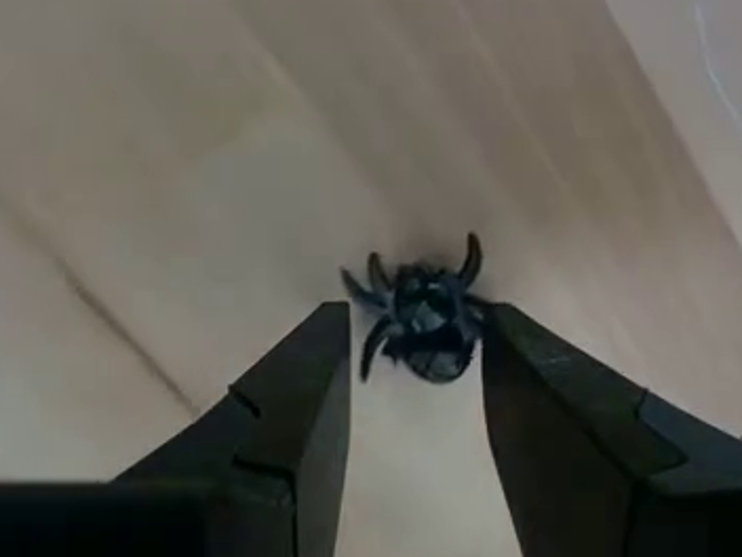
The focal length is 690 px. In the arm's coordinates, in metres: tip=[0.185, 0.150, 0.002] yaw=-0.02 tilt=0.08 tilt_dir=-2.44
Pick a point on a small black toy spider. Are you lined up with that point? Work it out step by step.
Small black toy spider: pixel (416, 319)
Going straight down, the gripper lands at: (431, 325)
Gap right in the picture ≈ -0.002 m
Gap up in the picture ≈ 0.001 m
Picture right, in the arm's axes = (cos(yaw), sin(yaw)) = (cos(-0.02), sin(-0.02)) = (1.000, -0.020)
Picture up, in the arm's axes = (-sin(yaw), cos(yaw)) = (0.020, 1.000)
Move = gap right × picture right + gap up × picture up = -0.002 × (1.000, -0.020) + 0.001 × (0.020, 1.000) = (-0.002, 0.001) m
Target = tip + move = (0.185, 0.150) + (-0.002, 0.001) = (0.183, 0.151) m
Distance to move = √((-0.002)² + 0.001²) = 0.002 m
Lined up (within 0.02 m)? 0.002 < 0.02, so yes
